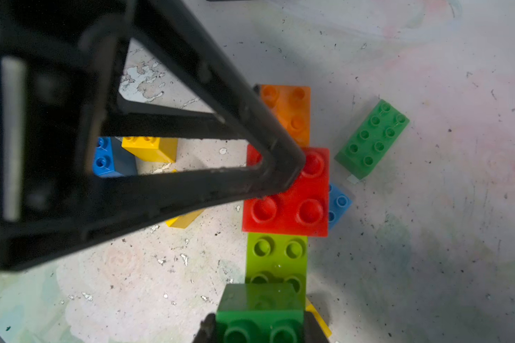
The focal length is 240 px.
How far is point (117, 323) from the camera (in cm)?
21.2
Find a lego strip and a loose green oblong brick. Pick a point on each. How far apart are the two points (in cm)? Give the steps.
Lego strip: at (276, 257), depth ≈ 11.3 cm
Loose green oblong brick: at (371, 139), depth ≈ 21.7 cm
Offset across the image ≈ 12.0 cm
Depth offset = 21.7 − 11.3 = 10.4 cm
Straight-line distance = √(offset across the image² + depth offset²) = √(12.0² + 10.4²) = 15.9 cm
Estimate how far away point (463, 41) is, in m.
0.256
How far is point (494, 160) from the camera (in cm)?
23.0
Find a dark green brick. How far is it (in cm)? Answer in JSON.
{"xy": [260, 303], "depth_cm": 9.1}
